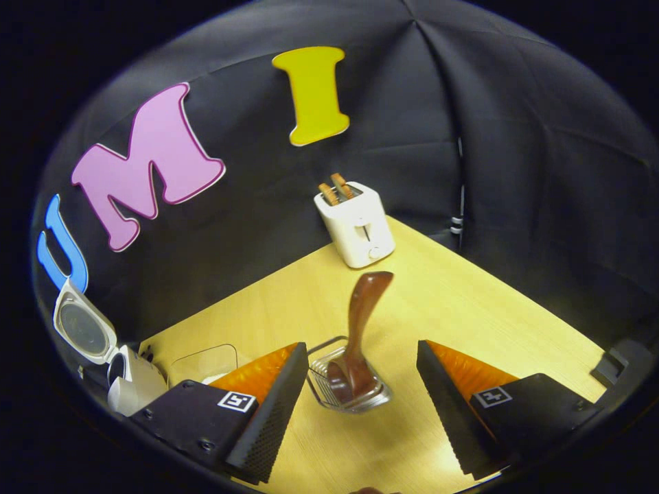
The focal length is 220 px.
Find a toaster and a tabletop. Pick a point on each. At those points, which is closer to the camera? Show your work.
Toaster: pixel (356, 222), depth ≈ 42.7 cm
Tabletop: pixel (462, 308), depth ≈ 32.2 cm
Compare the depths: 32.2 < 42.7
Closer to the camera: tabletop
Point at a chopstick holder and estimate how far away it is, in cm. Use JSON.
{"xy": [381, 397], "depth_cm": 19.1}
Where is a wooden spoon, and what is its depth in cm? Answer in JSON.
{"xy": [358, 329], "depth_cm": 18.0}
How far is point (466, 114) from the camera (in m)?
0.391
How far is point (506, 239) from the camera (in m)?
0.517
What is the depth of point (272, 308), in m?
0.486
